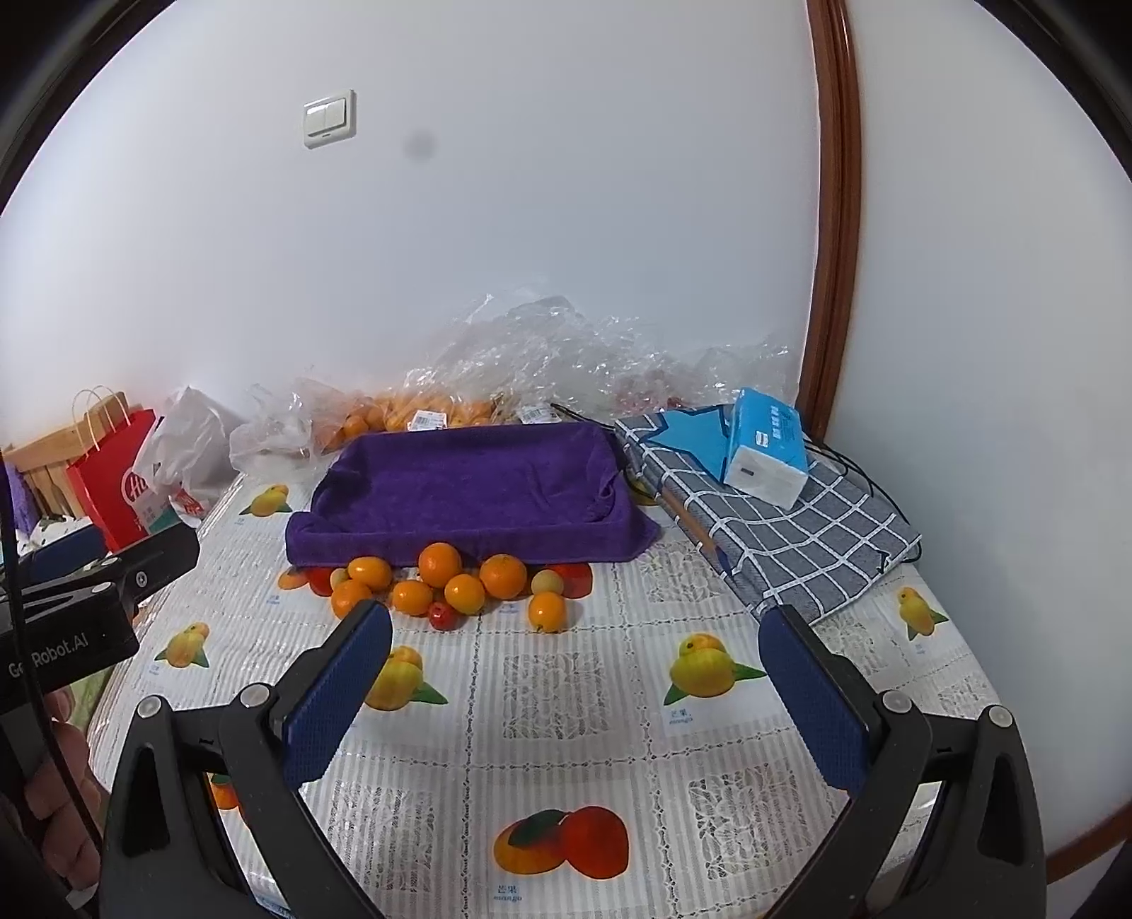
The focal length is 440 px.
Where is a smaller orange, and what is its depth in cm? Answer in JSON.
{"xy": [465, 594], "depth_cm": 34.8}
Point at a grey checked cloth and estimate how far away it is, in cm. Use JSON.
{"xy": [811, 556], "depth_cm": 38.2}
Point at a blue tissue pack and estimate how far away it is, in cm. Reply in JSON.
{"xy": [768, 464], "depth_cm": 43.2}
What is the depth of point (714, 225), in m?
0.571
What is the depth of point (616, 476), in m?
0.467
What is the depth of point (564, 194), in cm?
53.9
